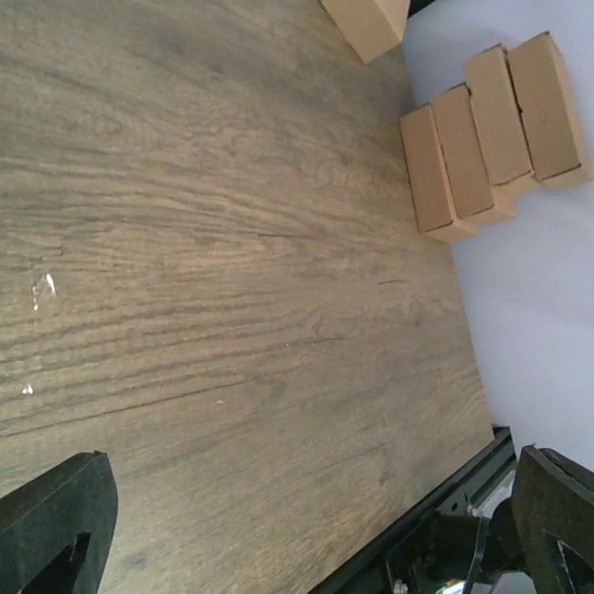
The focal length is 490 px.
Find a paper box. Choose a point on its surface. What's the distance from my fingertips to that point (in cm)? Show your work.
Where the fingertips would meet: at (315, 477), depth ≈ 9.5 cm
Paper box: at (482, 204), depth ≈ 65.0 cm
Ahead = object depth − fingertip depth = 65.0 − 9.5 = 55.5 cm
Right of the fingertips ≈ 22.8 cm
Down from the fingertips ≈ -16.4 cm
Straight-line distance = √(ahead² + right² + down²) = √(55.5² + 22.8² + (-16.4)²) = 62.2 cm
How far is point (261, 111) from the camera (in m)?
0.478
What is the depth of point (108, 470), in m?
0.093
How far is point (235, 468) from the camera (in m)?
0.361
